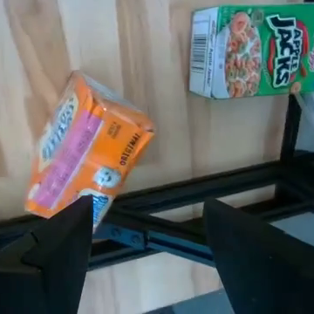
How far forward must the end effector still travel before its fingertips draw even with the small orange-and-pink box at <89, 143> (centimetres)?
3.4 centimetres

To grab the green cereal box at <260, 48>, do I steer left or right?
right

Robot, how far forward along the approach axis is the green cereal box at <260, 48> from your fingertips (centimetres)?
15.3 centimetres

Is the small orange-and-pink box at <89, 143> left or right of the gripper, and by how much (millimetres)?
left 27 millimetres

